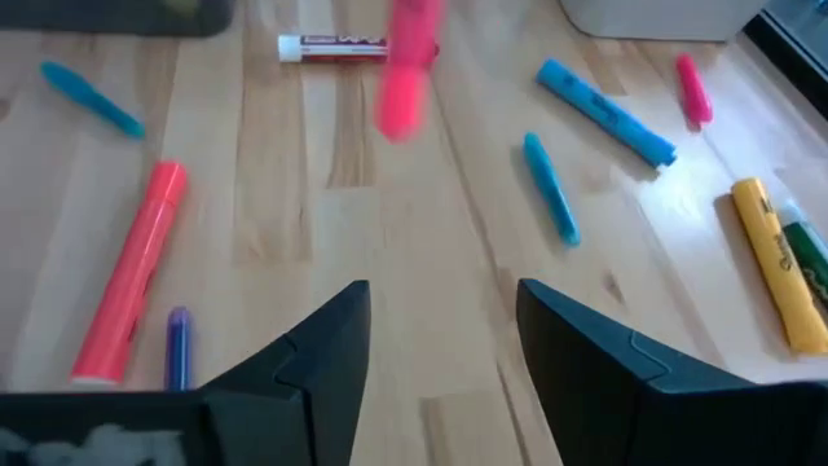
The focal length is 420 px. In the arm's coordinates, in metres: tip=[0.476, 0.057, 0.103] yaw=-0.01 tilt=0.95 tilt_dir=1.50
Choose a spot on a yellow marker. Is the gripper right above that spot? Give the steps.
Yellow marker: at (806, 329)
Where the gripper would land: (413, 398)
Offset right in the picture: about 0.224 m
Offset up in the picture: about 0.040 m
Picture right, in the arm's axes = (cos(yaw), sin(yaw)) = (cos(-0.01), sin(-0.01)) = (1.000, -0.010)
Picture up, in the arm's axes = (-sin(yaw), cos(yaw)) = (0.010, 1.000)
Move = offset right * picture right + offset up * picture up = 0.224 * (1.000, -0.010) + 0.040 * (0.010, 1.000) = (0.224, 0.038) m
Goal = tip + move = (0.476, 0.057) + (0.224, 0.038) = (0.700, 0.095) m
Length of the move = sqrt(0.224^2 + 0.038^2) = 0.227 m
Lined up (within 0.02 m)? 0.227 >= 0.02, so no
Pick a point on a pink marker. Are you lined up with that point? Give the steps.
Pink marker: at (696, 102)
Where the gripper would land: (413, 398)
Offset right in the picture: about 0.234 m
Offset up in the picture: about 0.233 m
Picture right, in the arm's axes = (cos(yaw), sin(yaw)) = (cos(-0.01), sin(-0.01)) = (1.000, -0.010)
Picture up, in the arm's axes = (-sin(yaw), cos(yaw)) = (0.010, 1.000)
Move = offset right * picture right + offset up * picture up = 0.234 * (1.000, -0.010) + 0.233 * (0.010, 1.000) = (0.236, 0.231) m
Goal = tip + move = (0.476, 0.057) + (0.236, 0.231) = (0.712, 0.288) m
Length of the move = sqrt(0.236^2 + 0.231^2) = 0.330 m
Lined up (within 0.02 m)? 0.330 >= 0.02, so no
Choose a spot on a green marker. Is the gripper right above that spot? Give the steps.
Green marker: at (806, 241)
Where the gripper would land: (413, 398)
Offset right in the picture: about 0.254 m
Offset up in the picture: about 0.099 m
Picture right, in the arm's axes = (cos(yaw), sin(yaw)) = (cos(-0.01), sin(-0.01)) = (1.000, -0.010)
Picture up, in the arm's axes = (-sin(yaw), cos(yaw)) = (0.010, 1.000)
Move = offset right * picture right + offset up * picture up = 0.254 * (1.000, -0.010) + 0.099 * (0.010, 1.000) = (0.255, 0.096) m
Goal = tip + move = (0.476, 0.057) + (0.255, 0.096) = (0.731, 0.153) m
Length of the move = sqrt(0.255^2 + 0.096^2) = 0.272 m
Lined up (within 0.02 m)? 0.272 >= 0.02, so no
